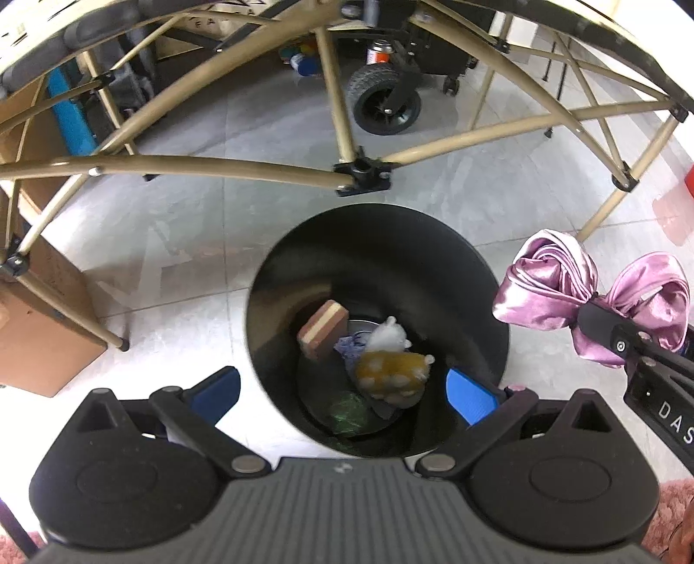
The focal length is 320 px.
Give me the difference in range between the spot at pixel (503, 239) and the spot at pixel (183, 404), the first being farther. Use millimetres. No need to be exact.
547
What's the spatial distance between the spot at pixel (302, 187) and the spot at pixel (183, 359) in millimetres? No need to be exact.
415
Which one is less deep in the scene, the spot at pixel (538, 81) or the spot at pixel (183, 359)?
spot at pixel (183, 359)
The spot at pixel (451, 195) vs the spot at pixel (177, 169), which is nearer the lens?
spot at pixel (177, 169)
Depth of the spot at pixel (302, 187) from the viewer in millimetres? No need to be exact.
658
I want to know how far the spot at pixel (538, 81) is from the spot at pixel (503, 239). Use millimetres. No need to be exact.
1060
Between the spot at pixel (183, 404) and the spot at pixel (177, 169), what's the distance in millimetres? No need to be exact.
180
